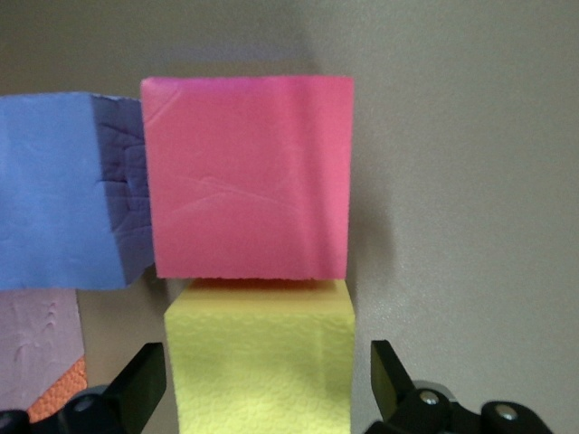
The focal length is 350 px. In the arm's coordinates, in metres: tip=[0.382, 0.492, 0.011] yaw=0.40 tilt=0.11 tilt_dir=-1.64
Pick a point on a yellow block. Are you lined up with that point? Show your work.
Yellow block: at (258, 361)
Where the gripper would land: (268, 345)
Error right in the picture ~ 0.003 m
Error up in the picture ~ 0.027 m, after correcting for the viewing angle (in raw pixels, the point is below the landing spot)
Picture right, in the arm's axes = (cos(yaw), sin(yaw)) = (cos(0.40), sin(0.40)) = (0.921, 0.389)
Picture up, in the arm's axes = (-sin(yaw), cos(yaw)) = (-0.389, 0.921)
Move = error right * picture right + error up * picture up = 0.003 * (0.921, 0.389) + 0.027 * (-0.389, 0.921) = (-0.008, 0.026) m
Target = tip + move = (0.382, 0.492) + (-0.008, 0.026) = (0.374, 0.518) m
Length of the move = sqrt((-0.008)**2 + 0.026**2) = 0.027 m
Lined up (within 0.02 m)? 0.027 >= 0.02, so no
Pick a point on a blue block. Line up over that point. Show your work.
Blue block: at (58, 189)
Where the gripper would land: (268, 345)
Error right in the picture ~ -0.055 m
Error up in the picture ~ 0.081 m
Picture right, in the arm's axes = (cos(yaw), sin(yaw)) = (cos(0.40), sin(0.40)) = (0.921, 0.389)
Picture up, in the arm's axes = (-sin(yaw), cos(yaw)) = (-0.389, 0.921)
Move = error right * picture right + error up * picture up = -0.055 * (0.921, 0.389) + 0.081 * (-0.389, 0.921) = (-0.082, 0.053) m
Target = tip + move = (0.382, 0.492) + (-0.082, 0.053) = (0.300, 0.545) m
Length of the move = sqrt((-0.082)**2 + 0.053**2) = 0.098 m
Lined up already (within 0.02 m)? 0.098 >= 0.02, so no
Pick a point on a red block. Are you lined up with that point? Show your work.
Red block: at (249, 176)
Where the gripper would land: (268, 345)
Error right in the picture ~ 0.002 m
Error up in the picture ~ 0.084 m
Picture right, in the arm's axes = (cos(yaw), sin(yaw)) = (cos(0.40), sin(0.40)) = (0.921, 0.389)
Picture up, in the arm's axes = (-sin(yaw), cos(yaw)) = (-0.389, 0.921)
Move = error right * picture right + error up * picture up = 0.002 * (0.921, 0.389) + 0.084 * (-0.389, 0.921) = (-0.031, 0.078) m
Target = tip + move = (0.382, 0.492) + (-0.031, 0.078) = (0.351, 0.570) m
Length of the move = sqrt((-0.031)**2 + 0.078**2) = 0.084 m
Lined up (within 0.02 m)? 0.084 >= 0.02, so no
